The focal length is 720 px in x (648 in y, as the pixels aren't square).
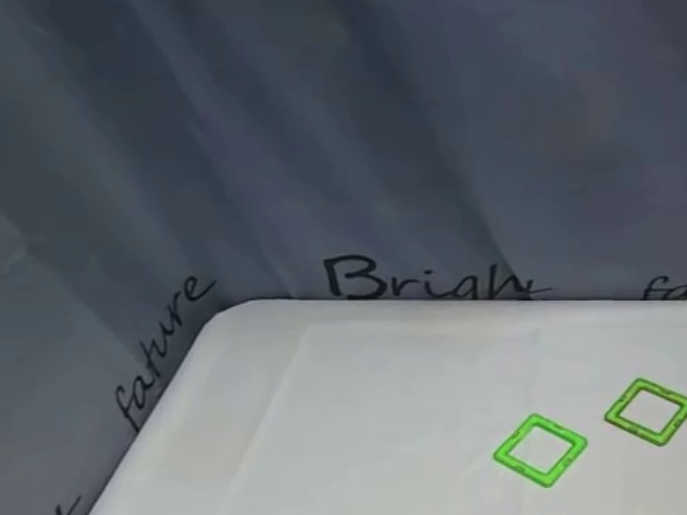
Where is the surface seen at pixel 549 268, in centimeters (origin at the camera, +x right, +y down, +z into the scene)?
(18.0, 0.9, 61.6)

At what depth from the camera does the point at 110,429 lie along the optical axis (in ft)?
2.106

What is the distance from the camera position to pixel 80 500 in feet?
1.981

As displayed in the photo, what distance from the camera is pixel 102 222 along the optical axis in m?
0.639

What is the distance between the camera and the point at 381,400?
1.977 feet

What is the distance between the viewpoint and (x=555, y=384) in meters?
0.563

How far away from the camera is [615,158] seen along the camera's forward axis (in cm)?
50.9

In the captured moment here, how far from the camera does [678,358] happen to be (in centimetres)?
54.9

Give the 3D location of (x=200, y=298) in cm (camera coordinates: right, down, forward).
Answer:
(-13.8, 4.9, 77.5)

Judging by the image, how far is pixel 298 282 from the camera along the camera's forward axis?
733 millimetres

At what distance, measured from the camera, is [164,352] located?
724 mm
